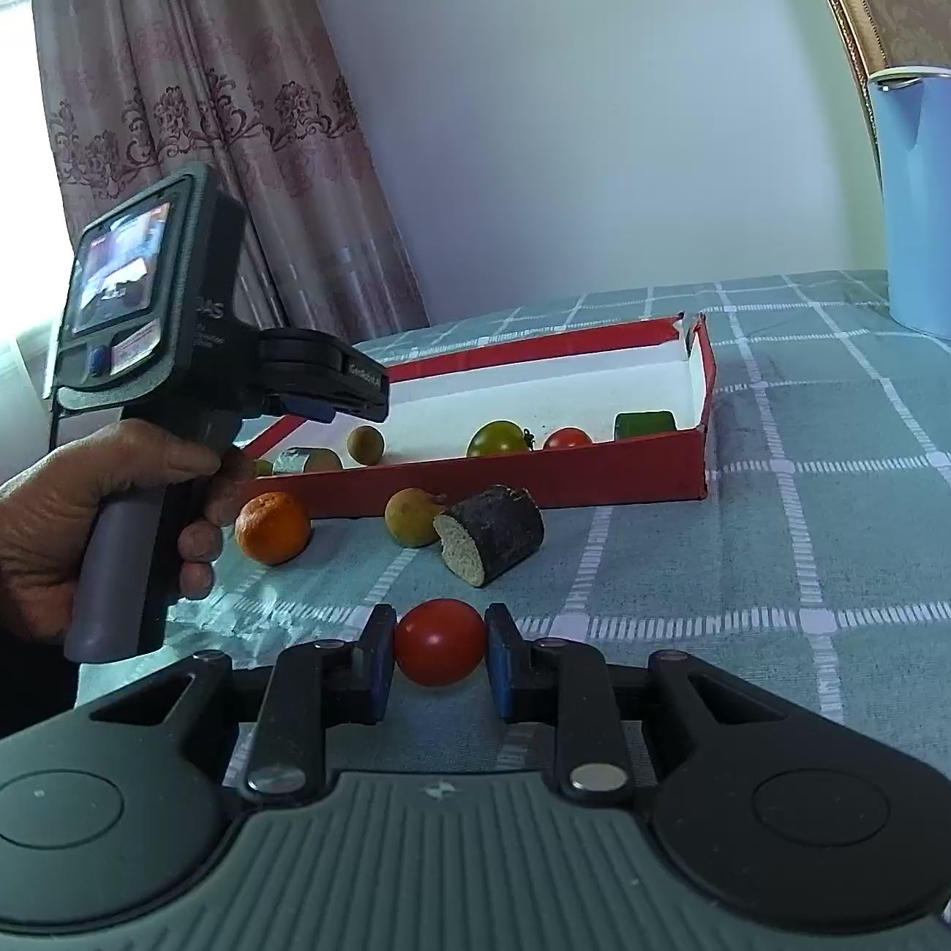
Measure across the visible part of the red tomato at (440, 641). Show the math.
Physical span ~ 2.1 cm
Endpoints: (440, 598), (440, 687)
Span in pixels = 687 - 598 = 89 px
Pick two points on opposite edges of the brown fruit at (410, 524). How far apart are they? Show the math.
Physical span ~ 2.9 cm
Endpoints: (406, 547), (418, 488)
Span in pixels = sqrt((418 - 406)**2 + (547 - 488)**2) = 60 px
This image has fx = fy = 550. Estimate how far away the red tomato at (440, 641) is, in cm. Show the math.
Distance from the camera = focal length * physical span / span in pixels = 550 * 2.1 / 89 = 13.0 cm
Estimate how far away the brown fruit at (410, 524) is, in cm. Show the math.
Distance from the camera = focal length * physical span / span in pixels = 550 * 2.9 / 60 = 26.6 cm
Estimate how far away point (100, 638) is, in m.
0.163
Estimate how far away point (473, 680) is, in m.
0.171
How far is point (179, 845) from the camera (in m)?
0.043
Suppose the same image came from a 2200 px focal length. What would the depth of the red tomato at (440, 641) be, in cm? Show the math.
Distance from the camera = focal length * physical span / span in pixels = 2200 * 2.1 / 89 = 51.9 cm
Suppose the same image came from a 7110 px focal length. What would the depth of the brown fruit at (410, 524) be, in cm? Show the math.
Distance from the camera = focal length * physical span / span in pixels = 7110 * 2.9 / 60 = 343.6 cm
